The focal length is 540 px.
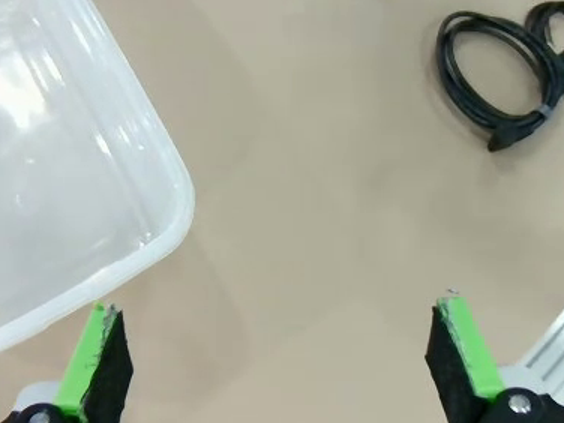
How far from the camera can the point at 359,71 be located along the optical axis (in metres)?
0.515

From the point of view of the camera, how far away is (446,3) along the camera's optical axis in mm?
574

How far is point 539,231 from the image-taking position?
509mm

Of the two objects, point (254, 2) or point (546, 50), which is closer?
point (254, 2)

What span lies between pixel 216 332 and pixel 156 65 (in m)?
0.239

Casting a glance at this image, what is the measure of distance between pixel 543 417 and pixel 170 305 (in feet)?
1.124

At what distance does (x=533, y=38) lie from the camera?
0.565 m

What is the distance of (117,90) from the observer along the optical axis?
0.341m

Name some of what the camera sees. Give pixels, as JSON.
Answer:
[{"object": "clear tub", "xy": [134, 113]}]

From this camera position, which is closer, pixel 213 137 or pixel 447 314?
pixel 447 314

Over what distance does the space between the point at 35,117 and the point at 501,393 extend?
0.424 metres

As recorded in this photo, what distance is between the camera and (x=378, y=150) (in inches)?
19.38

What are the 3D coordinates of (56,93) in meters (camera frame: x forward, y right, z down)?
(0.433, -0.195, -0.099)

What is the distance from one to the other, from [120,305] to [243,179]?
145 mm

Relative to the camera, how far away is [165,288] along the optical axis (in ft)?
1.352

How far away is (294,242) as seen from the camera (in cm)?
44.7

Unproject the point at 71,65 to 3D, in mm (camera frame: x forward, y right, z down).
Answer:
(440, -185, -126)
